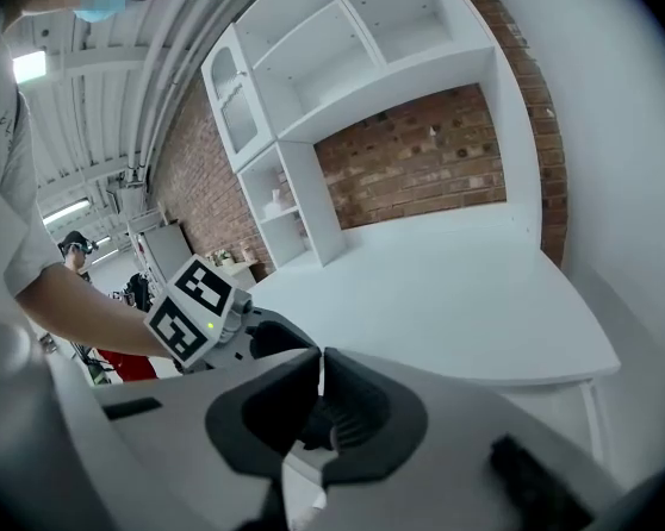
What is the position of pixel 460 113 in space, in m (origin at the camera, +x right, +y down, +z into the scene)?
(0.498, -0.563, 0.470)

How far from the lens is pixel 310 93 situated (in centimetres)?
60.1

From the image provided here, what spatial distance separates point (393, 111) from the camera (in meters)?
0.576

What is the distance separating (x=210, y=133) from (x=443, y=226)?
178.7 centimetres

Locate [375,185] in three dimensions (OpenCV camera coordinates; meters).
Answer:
(0.203, -0.366, 0.770)

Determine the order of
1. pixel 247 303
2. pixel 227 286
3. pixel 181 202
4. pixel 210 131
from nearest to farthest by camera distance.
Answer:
1. pixel 227 286
2. pixel 247 303
3. pixel 210 131
4. pixel 181 202

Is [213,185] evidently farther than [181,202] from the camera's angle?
No

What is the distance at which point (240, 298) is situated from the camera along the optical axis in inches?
7.23

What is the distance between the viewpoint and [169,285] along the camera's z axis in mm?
114

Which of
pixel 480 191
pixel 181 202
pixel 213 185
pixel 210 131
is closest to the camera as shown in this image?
pixel 480 191

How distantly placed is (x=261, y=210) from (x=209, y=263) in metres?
0.713

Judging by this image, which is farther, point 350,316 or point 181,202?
point 181,202

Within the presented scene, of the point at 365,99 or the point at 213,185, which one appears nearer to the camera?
the point at 365,99

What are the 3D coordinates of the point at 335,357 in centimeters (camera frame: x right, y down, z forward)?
(0.2, 5.2, 9.6)

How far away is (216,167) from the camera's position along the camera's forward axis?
122.0cm

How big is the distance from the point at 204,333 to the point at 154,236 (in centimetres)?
278.7

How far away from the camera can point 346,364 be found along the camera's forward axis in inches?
3.43

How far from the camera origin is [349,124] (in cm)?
61.2

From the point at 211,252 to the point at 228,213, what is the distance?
713 mm

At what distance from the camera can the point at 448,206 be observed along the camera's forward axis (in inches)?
26.29

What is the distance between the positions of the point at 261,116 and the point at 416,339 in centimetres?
80.4

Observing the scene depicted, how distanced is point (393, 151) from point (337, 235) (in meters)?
0.445

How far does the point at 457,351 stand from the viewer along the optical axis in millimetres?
235
